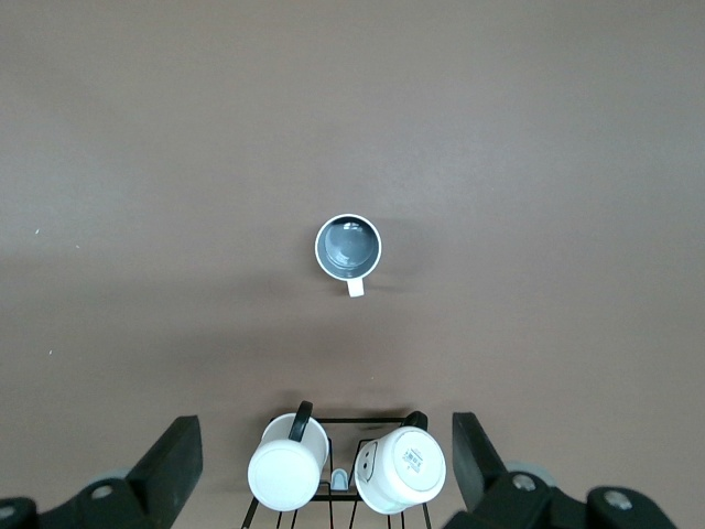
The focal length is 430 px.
<question>What's the depth of the spot at <35, 231> in this frame?
Options: 98.9 centimeters | 62.6 centimeters | 39.6 centimeters</question>
<answer>62.6 centimeters</answer>
<question>Work out how far the spot at <299, 330> is from the spot at <281, 345>.
Options: 7.2 centimeters | 3.6 centimeters</question>
<answer>3.6 centimeters</answer>
<question>How far would I have to move to get from the spot at <429, 327> to the spot at <483, 72> in a straight line?
Options: 36.7 centimeters | 57.9 centimeters | 23.3 centimeters | 14.8 centimeters</question>
<answer>36.7 centimeters</answer>
<question>Distance from camera to the spot at <429, 327>: does it exceed 50 centimeters?
Options: Yes | No</question>
<answer>Yes</answer>
<question>Checking: how far is the spot at <416, 101> from my camera right now?
Options: 41.7 centimeters | 59.2 centimeters</question>
<answer>59.2 centimeters</answer>
